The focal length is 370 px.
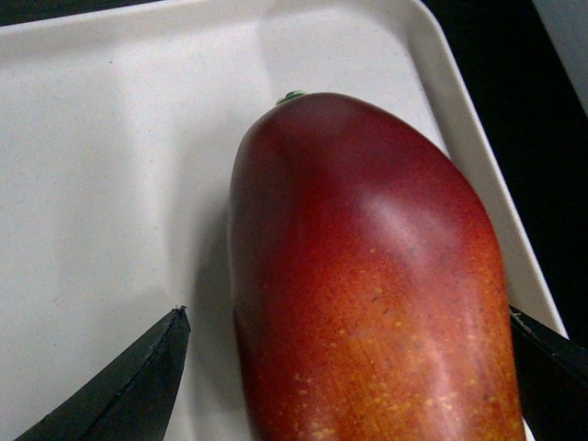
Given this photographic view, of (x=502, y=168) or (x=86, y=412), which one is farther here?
(x=502, y=168)

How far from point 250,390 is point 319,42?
0.120m

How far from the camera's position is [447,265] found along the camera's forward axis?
0.066 meters

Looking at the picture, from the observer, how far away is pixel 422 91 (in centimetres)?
13.2

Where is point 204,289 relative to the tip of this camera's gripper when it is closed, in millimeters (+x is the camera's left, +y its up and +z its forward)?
(39, 3, 15)

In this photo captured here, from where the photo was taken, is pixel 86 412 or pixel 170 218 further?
pixel 170 218

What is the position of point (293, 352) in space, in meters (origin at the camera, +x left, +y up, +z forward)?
(0.001, -0.021, 0.063)

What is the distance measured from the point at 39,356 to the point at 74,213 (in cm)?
4.4

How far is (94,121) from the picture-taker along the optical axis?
0.126 metres

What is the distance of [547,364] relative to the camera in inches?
3.08

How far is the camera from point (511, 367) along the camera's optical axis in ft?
0.223

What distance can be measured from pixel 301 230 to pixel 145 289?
0.070 metres

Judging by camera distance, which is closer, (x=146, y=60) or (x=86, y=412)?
(x=86, y=412)

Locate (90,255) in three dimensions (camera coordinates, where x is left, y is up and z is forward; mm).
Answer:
(66, -9, 116)

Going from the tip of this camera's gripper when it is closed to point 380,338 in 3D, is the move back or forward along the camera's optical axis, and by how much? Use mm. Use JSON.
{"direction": "back", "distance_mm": 39}

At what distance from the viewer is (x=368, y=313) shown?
0.207 feet

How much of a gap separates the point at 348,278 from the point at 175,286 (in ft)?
0.229

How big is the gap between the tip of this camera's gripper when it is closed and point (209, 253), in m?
0.045

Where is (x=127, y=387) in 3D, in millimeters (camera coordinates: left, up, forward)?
(34, -31, 71)

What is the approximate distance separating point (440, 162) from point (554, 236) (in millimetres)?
74

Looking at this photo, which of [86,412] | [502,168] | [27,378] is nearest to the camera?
[86,412]

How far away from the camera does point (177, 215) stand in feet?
0.394

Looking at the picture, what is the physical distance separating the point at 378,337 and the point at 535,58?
13.7 centimetres

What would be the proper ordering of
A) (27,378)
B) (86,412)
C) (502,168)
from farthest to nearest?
(502,168) > (27,378) > (86,412)

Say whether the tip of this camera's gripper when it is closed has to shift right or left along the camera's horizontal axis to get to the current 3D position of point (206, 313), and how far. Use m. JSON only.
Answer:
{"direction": "left", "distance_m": 0.038}

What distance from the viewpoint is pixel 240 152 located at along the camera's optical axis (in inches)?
3.53

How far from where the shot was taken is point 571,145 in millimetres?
132
